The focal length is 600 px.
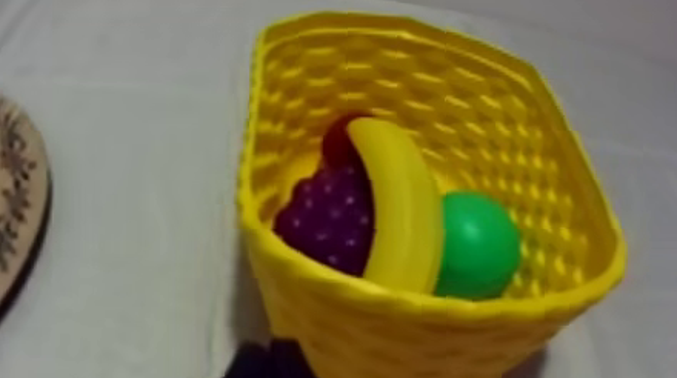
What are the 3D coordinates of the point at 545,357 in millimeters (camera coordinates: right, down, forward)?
(124, 98, 330)

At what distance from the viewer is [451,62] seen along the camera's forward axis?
1.267 feet

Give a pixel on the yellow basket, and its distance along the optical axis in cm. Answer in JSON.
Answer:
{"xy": [419, 337], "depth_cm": 22.7}

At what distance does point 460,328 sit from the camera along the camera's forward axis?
0.729ft

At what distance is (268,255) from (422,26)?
0.22 meters

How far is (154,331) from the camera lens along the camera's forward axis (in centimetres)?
29.9

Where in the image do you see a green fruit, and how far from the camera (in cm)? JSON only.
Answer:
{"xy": [477, 243], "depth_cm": 31.8}

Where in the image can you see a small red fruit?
[339, 137]

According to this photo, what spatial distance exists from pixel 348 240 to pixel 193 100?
0.664 ft

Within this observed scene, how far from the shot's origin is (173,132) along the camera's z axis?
417 mm

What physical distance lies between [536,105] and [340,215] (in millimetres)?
146

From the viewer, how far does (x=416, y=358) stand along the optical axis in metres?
0.24

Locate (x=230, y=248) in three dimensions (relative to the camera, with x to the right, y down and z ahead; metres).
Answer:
(-0.064, 0.035, 0.350)

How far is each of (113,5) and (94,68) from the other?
0.385 ft

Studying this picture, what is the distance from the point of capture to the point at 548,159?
1.112 feet

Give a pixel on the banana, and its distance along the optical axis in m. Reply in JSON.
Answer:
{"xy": [397, 203], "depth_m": 0.291}

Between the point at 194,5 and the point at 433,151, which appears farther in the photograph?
the point at 194,5

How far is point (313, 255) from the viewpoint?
30.8 cm

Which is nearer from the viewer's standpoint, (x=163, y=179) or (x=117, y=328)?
(x=117, y=328)

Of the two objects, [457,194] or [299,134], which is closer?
[457,194]

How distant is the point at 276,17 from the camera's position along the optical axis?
1.857ft
